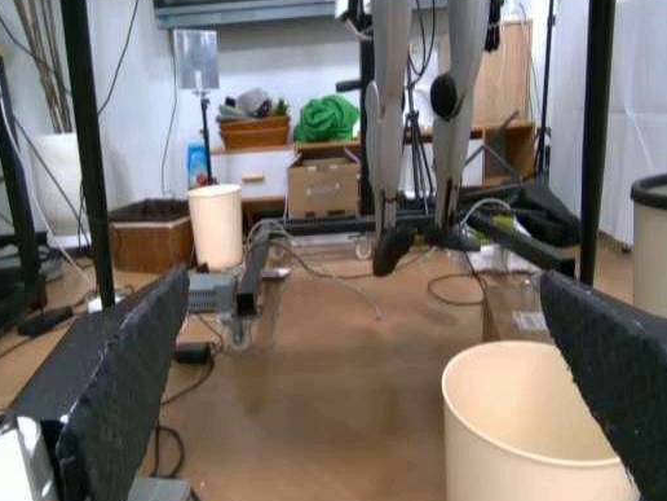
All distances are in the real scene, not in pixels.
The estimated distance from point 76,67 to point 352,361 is 32.9 in.
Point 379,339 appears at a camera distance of 49.3 in.
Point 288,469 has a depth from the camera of 31.9 in.
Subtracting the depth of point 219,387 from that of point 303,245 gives 34.9 in.
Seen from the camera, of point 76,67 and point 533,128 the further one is point 533,128.
